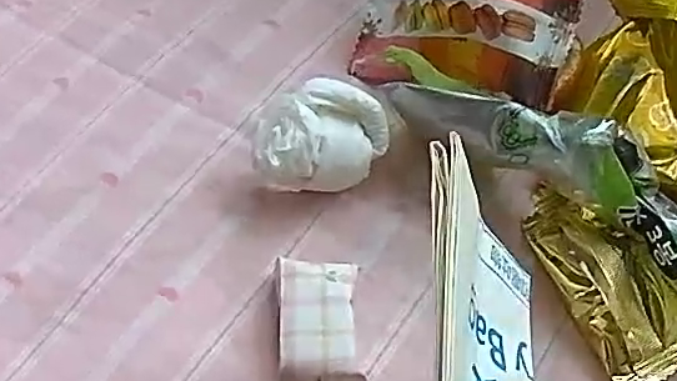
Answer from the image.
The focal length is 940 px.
If the camera were centred on the small checked packet at (315, 326) and should pan to centre the orange snack packet at (475, 20), which pan direction would be an error, left or right?
Answer:
left
If the photo were cut vertically halfway between the orange snack packet at (475, 20) and the white tissue wad, would the white tissue wad be on the right or left piece?
Answer:
left
